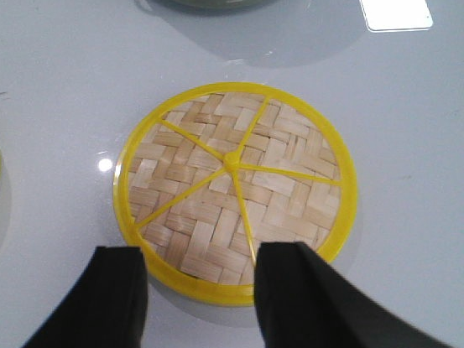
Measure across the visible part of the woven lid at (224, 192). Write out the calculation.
Real size ~ 21.7 cm
Edges: (132, 243), (336, 132)
Size in pixels = sqrt((336 - 132)**2 + (243 - 132)**2) = 232 px
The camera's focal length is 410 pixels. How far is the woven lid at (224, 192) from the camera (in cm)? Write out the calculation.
Depth = focal length * real size / size in pixels = 410 * 21.7 / 232 = 38.3 cm
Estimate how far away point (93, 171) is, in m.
0.413
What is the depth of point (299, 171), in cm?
36.5
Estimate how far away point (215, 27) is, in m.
0.500
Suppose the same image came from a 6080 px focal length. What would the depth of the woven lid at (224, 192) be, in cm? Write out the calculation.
Depth = focal length * real size / size in pixels = 6080 * 21.7 / 232 = 568.7 cm
